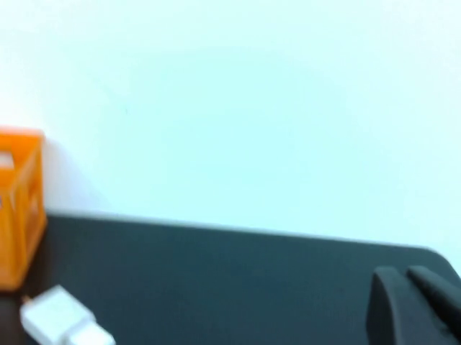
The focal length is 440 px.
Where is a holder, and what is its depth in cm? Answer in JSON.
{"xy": [18, 208], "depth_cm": 44.6}
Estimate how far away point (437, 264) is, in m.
0.649
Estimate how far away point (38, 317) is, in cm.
41.0
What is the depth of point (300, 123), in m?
0.549
